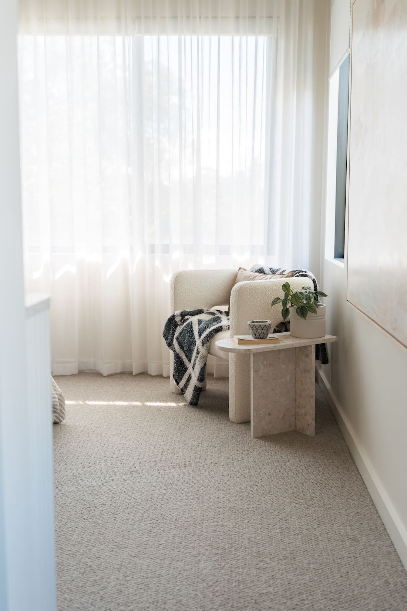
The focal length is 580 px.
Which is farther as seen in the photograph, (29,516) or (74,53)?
(74,53)

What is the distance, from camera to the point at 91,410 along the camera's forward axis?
10.7 feet

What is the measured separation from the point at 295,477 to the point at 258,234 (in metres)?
1.99

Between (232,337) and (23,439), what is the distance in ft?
6.07

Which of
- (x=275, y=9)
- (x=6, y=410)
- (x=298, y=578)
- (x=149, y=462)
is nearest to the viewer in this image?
(x=6, y=410)

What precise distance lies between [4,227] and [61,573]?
1.13 metres

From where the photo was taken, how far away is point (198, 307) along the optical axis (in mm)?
3543

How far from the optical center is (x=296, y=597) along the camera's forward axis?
1.59 metres

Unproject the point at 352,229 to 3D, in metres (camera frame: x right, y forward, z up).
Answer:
(0.66, 2.55, 0.34)

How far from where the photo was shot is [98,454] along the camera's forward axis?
262 centimetres

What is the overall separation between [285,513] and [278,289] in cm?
128

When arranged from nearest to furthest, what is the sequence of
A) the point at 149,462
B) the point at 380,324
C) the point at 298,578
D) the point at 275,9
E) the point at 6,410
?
the point at 6,410, the point at 298,578, the point at 380,324, the point at 149,462, the point at 275,9

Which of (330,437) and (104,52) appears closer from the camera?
(330,437)

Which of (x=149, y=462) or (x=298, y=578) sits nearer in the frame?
(x=298, y=578)

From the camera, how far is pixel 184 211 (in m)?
3.91

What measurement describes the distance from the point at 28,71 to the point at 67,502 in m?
2.93

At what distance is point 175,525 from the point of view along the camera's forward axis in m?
1.98

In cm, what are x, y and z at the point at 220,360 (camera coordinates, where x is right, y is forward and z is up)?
(11, 393, -38)

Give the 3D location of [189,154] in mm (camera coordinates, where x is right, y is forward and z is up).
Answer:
(-93, 3863, 1012)

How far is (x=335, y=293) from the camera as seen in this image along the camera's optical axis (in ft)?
10.7

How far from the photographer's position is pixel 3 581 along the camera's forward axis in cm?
111

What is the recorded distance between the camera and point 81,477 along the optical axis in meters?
2.38

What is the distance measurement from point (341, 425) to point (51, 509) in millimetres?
1859
